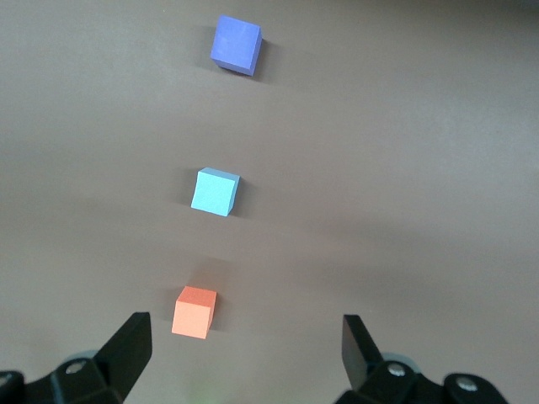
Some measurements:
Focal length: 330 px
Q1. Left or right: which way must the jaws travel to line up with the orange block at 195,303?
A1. left

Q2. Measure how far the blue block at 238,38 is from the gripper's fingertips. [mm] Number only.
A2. 422

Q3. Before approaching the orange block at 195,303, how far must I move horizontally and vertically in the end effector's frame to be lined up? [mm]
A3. left: 117, down: 160

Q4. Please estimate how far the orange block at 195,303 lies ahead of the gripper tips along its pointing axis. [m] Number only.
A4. 0.39

